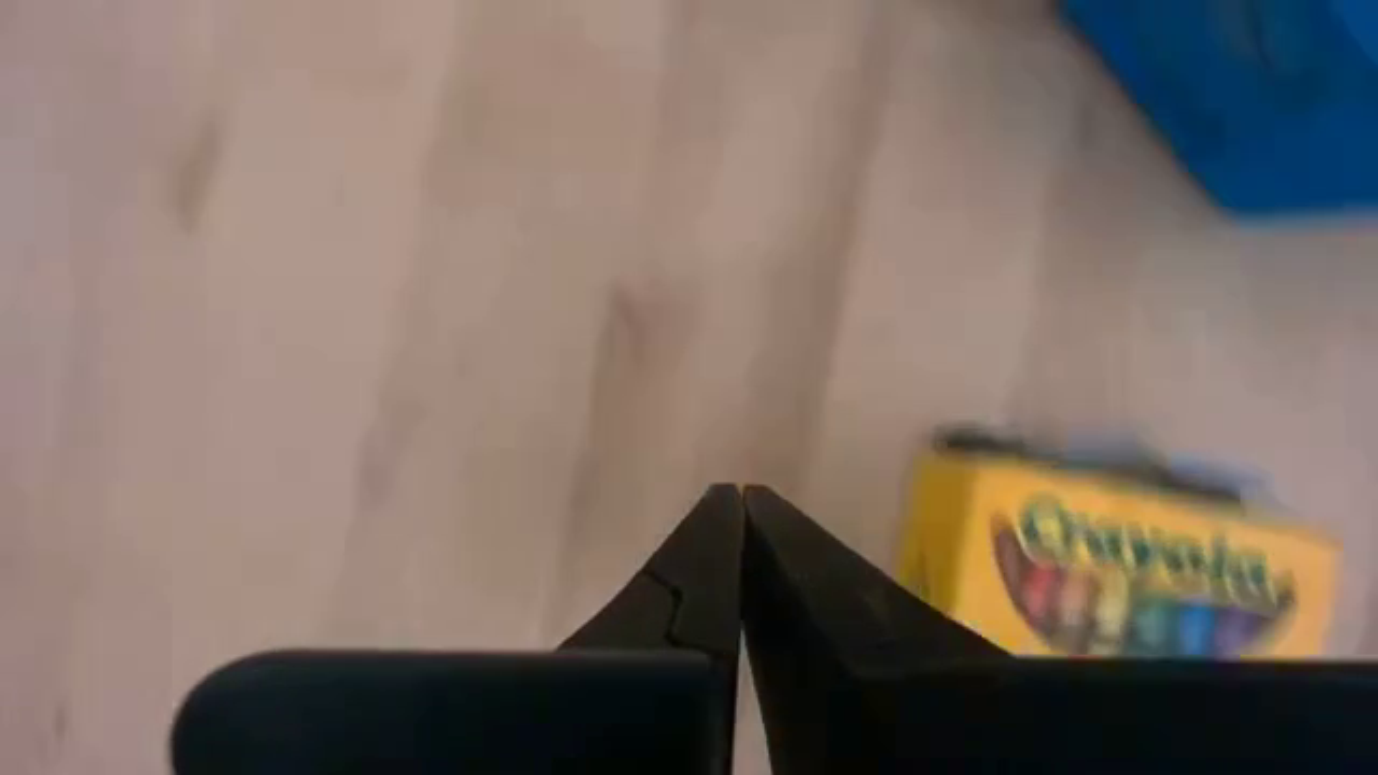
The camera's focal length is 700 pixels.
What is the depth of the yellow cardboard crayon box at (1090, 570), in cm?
13.7
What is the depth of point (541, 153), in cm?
15.2
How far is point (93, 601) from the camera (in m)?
0.148
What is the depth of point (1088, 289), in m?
0.155
